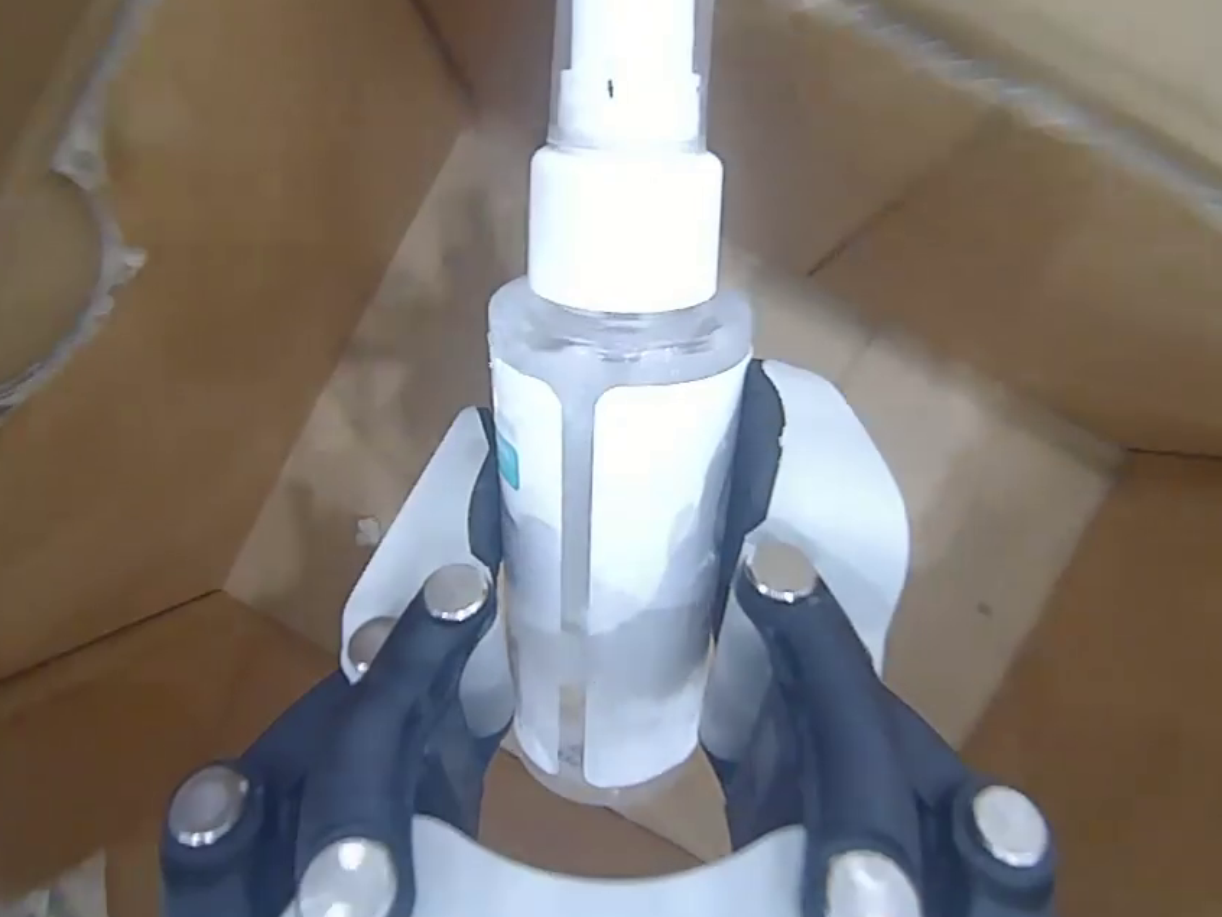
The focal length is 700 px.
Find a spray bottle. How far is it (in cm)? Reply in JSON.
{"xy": [621, 347], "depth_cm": 9.4}
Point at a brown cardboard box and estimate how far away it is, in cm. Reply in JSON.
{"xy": [139, 71], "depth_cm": 12.6}
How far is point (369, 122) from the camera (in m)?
0.204
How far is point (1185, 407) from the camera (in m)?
0.190
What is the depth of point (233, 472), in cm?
23.7
